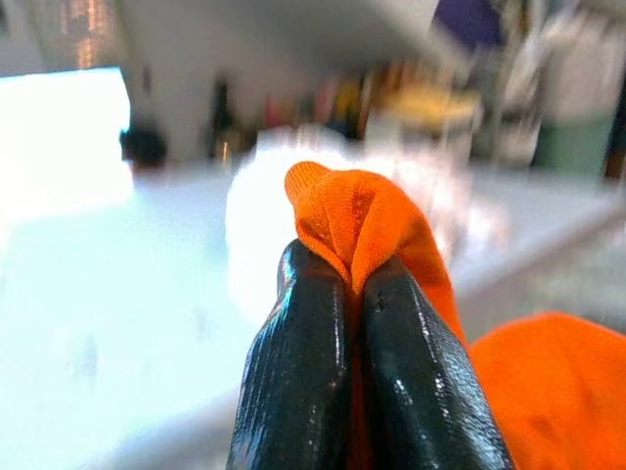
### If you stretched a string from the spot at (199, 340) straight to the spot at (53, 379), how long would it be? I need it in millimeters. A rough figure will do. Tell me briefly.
approx 115mm

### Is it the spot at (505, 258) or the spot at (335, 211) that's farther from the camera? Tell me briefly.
The spot at (505, 258) is further away.

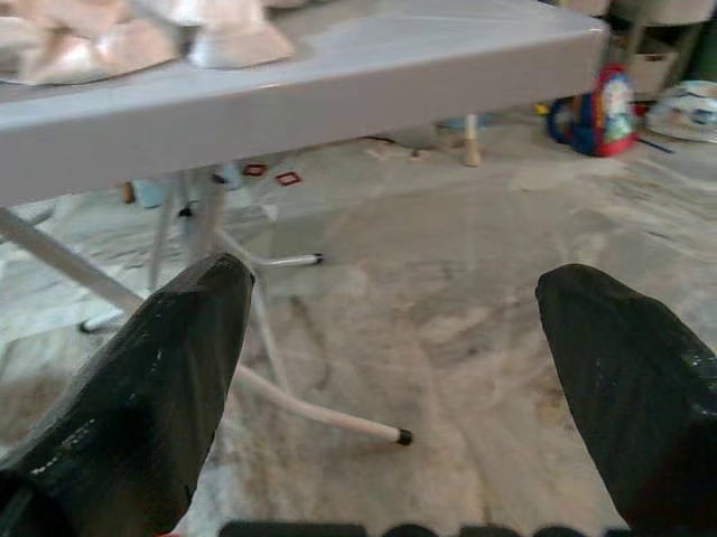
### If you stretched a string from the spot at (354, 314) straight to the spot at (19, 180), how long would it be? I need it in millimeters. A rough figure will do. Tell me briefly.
approx 890mm

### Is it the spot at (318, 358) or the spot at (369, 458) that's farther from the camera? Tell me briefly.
The spot at (318, 358) is further away.

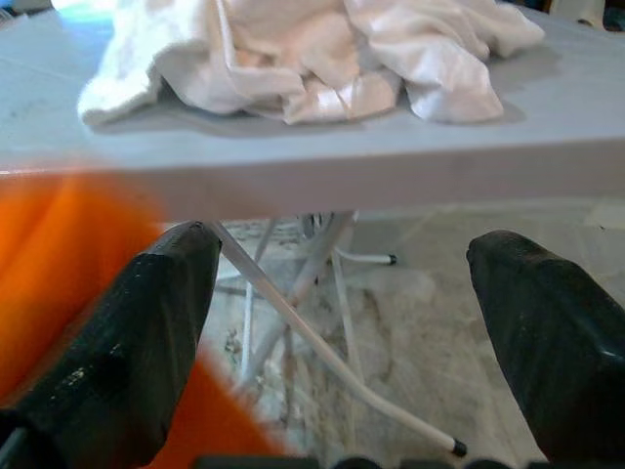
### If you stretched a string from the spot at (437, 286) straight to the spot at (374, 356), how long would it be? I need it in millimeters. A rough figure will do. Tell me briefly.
approx 291mm

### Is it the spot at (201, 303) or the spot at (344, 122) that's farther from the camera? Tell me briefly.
The spot at (344, 122) is further away.

